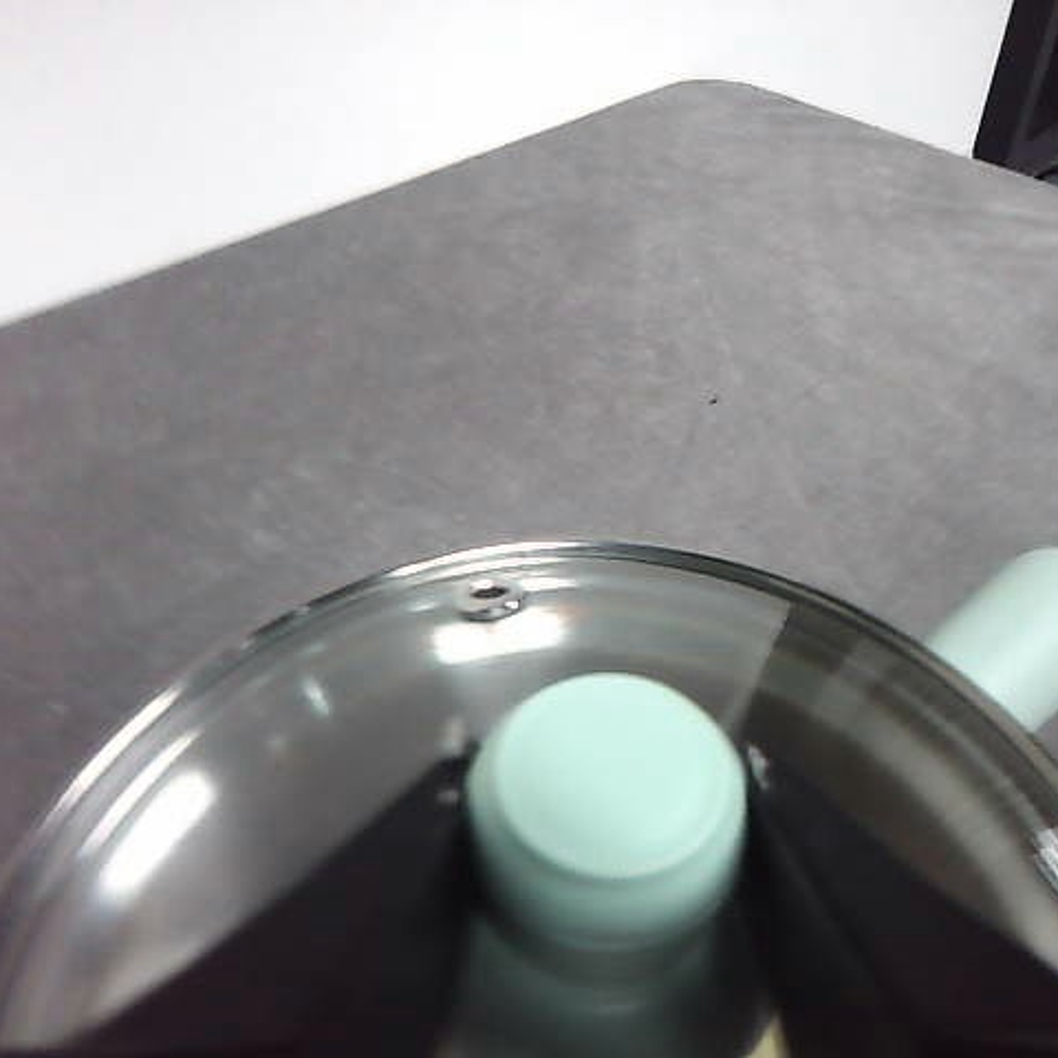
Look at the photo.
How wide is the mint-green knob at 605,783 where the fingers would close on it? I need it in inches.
That'd be about 1.1 inches.
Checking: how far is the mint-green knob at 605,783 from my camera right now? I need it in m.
Approximately 0.103 meters.
